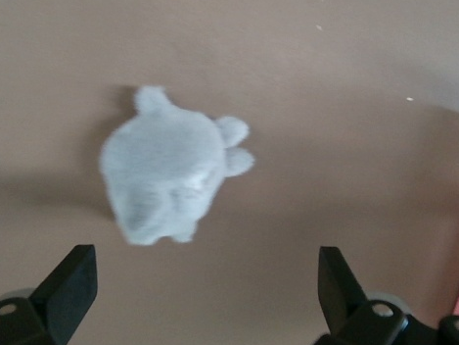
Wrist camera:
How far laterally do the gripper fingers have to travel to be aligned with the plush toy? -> Left by 1.2 inches.
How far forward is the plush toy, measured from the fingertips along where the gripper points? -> Roughly 2.7 inches.
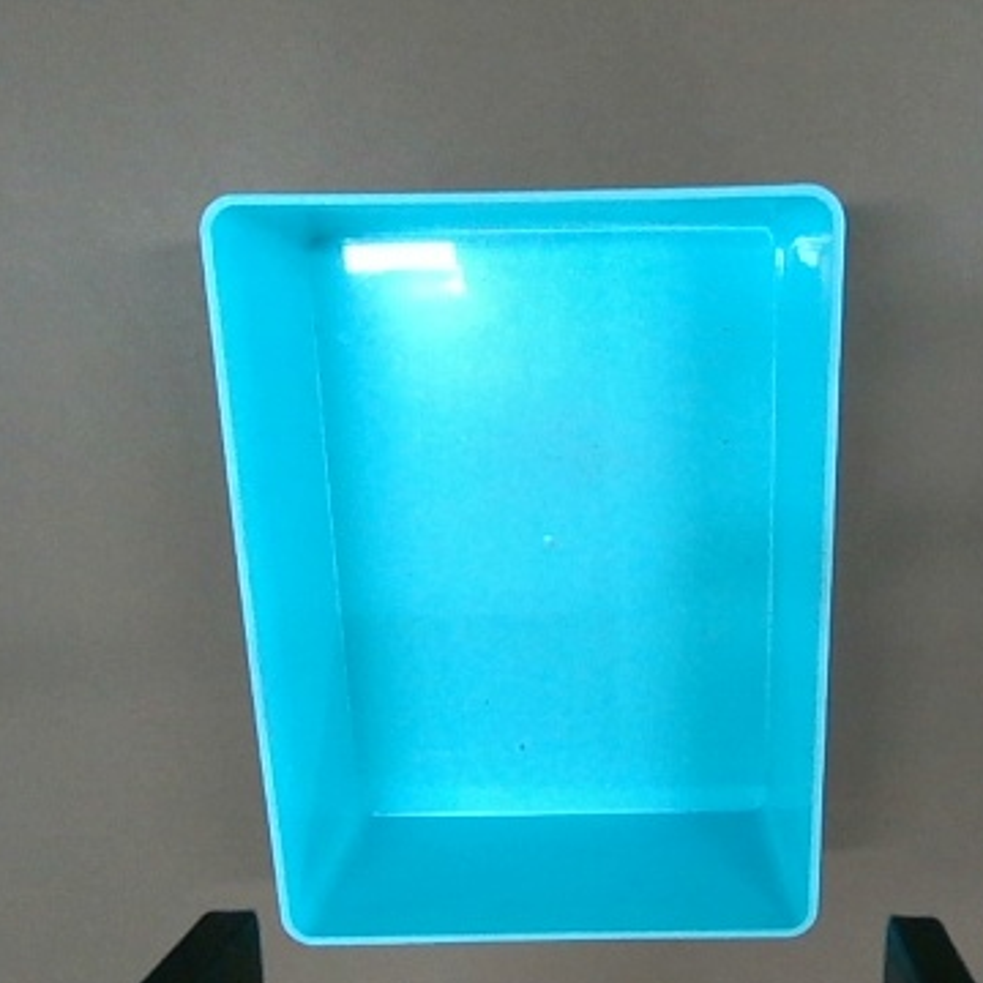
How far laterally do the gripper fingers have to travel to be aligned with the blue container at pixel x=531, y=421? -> Left by 1.7 inches.
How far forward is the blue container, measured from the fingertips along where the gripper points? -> Roughly 14.3 inches.
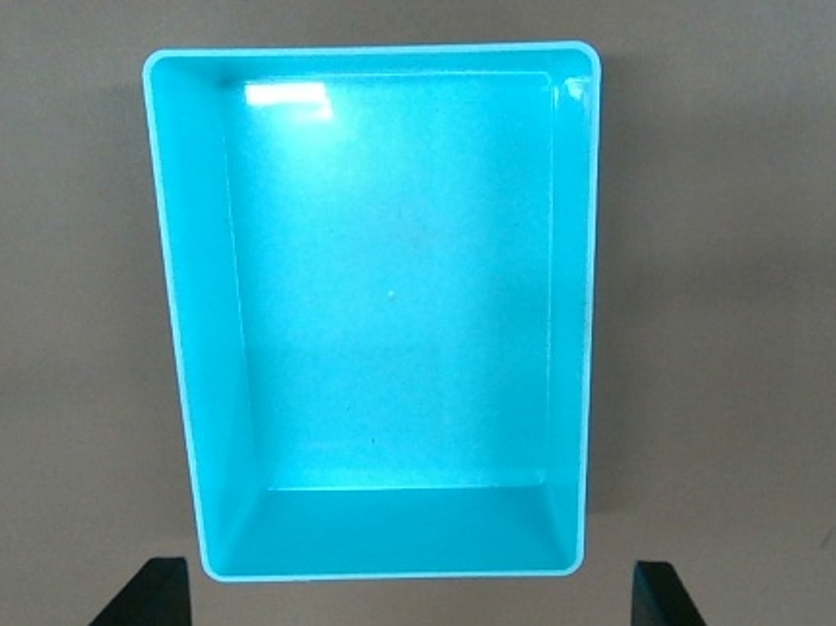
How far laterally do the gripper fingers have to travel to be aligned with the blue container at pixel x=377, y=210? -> Left by 1.8 inches.
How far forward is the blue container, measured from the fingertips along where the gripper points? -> Roughly 14.2 inches.
